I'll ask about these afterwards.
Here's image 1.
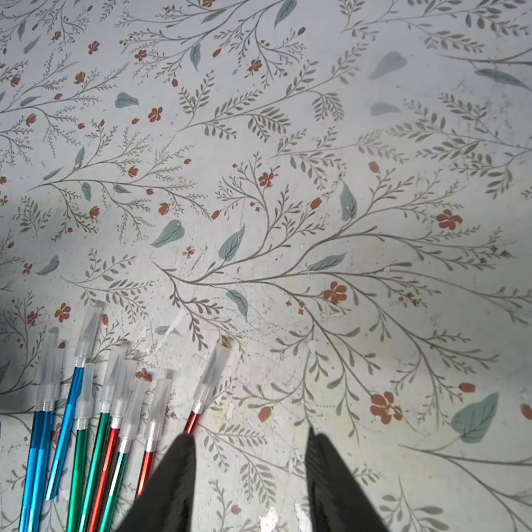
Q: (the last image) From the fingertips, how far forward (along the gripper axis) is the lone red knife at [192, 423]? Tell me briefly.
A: 97 millimetres in the pointing direction.
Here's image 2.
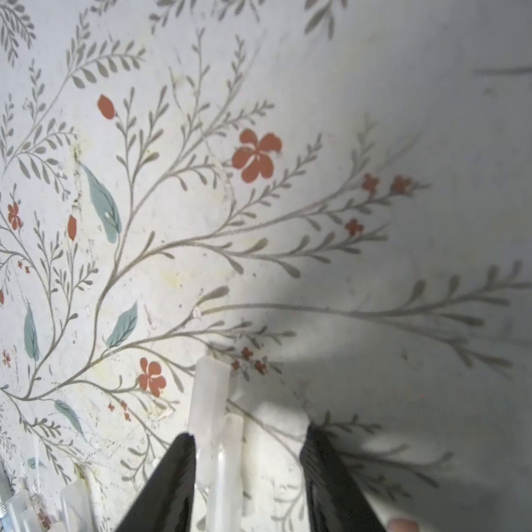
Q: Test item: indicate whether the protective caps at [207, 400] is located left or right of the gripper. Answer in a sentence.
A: It's left for the protective caps at [207, 400].
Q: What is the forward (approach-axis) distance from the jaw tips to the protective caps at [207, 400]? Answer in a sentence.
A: It's 14 millimetres.
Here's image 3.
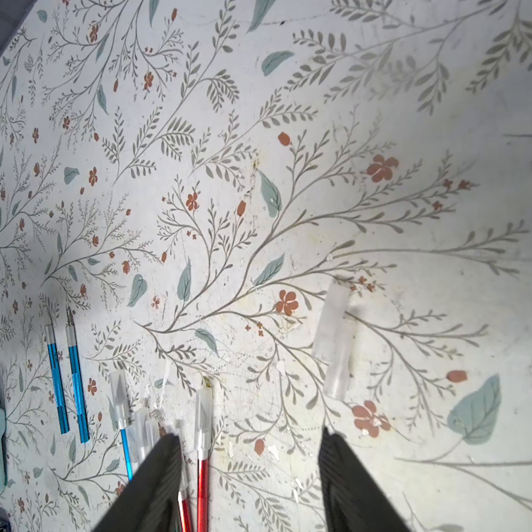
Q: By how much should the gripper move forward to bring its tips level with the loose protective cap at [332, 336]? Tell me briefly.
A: About 83 millimetres along the axis.
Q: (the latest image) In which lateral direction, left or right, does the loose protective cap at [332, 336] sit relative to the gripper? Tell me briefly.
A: The loose protective cap at [332, 336]? right.
